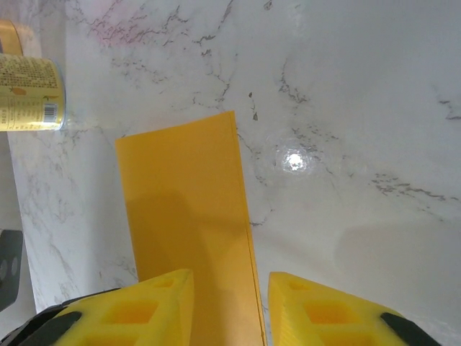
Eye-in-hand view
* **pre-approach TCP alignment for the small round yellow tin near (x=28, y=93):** 190 millimeters left, 31 millimeters up.
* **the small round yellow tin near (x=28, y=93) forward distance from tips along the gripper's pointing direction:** 198 millimeters.
